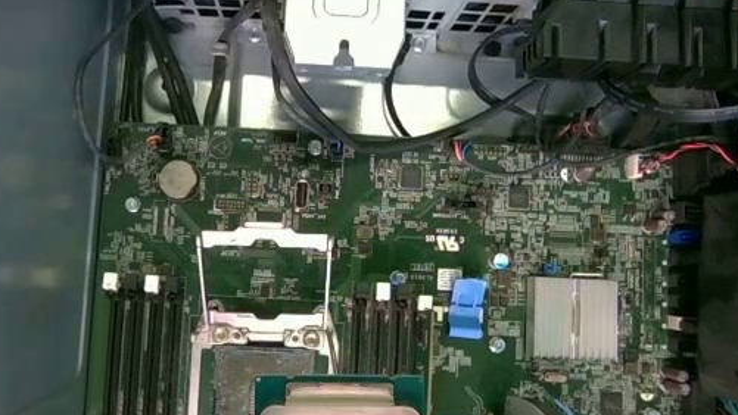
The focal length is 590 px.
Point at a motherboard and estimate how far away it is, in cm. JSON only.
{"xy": [264, 253], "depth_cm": 30.6}
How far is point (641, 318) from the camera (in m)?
0.31
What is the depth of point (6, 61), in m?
0.20
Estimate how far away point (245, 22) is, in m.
0.32
